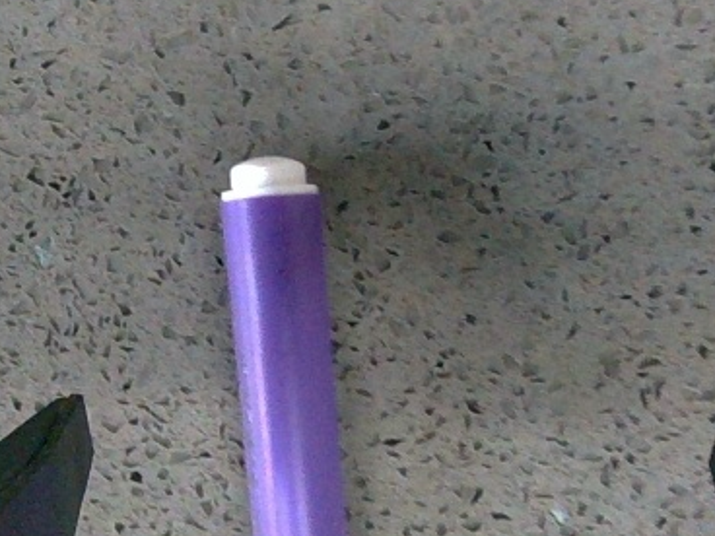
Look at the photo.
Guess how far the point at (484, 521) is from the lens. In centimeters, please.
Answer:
13.4 centimetres or so.
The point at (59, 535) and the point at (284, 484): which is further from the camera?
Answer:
The point at (284, 484), by depth.
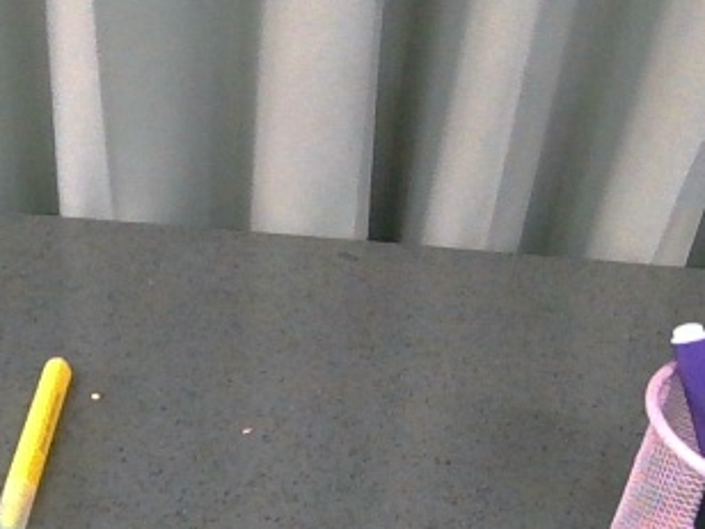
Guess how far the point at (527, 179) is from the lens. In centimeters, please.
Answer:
67.6 centimetres or so.
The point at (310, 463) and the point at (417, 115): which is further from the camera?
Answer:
The point at (417, 115), by depth.
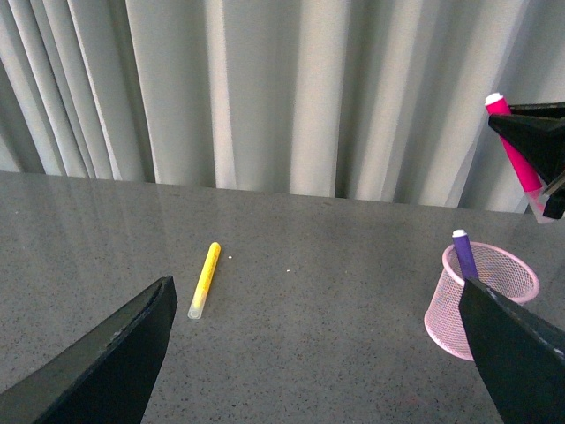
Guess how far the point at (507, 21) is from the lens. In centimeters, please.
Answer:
48.9 centimetres or so.
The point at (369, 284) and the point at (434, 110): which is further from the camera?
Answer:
The point at (434, 110), by depth.
